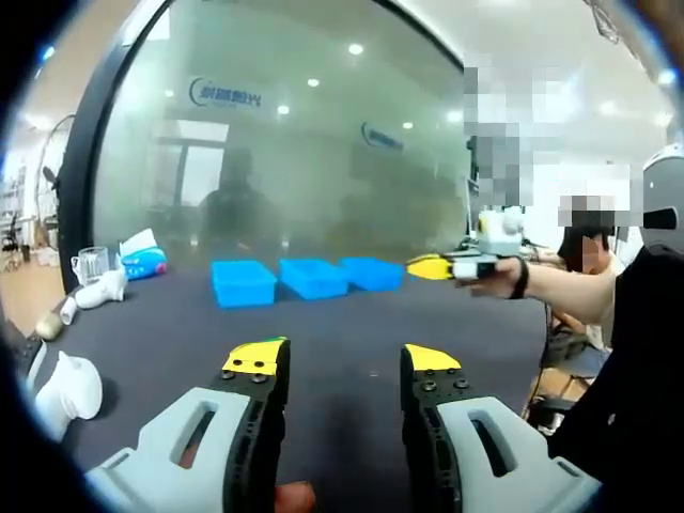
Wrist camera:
### When you look at this photo, can you tell me which of the two, the surface at (x=279, y=218) or the surface at (x=321, y=403), is positioned farther away from the camera that took it?
the surface at (x=279, y=218)

### Find the distance between the dark table near (x=342, y=321) and the camera. [cm]
Estimated at 38.4 centimeters.

### How far away from the viewer does the surface at (x=387, y=120) sit, in cm?
Roughly 84.7 centimeters.

### How far is it from the surface at (x=316, y=268) over to the dark table near (x=342, y=321), in cm?
24.3 centimeters or so.

### How far is the surface at (x=517, y=270) from me, looking through this camera, in cm?
About 27.0 centimeters.

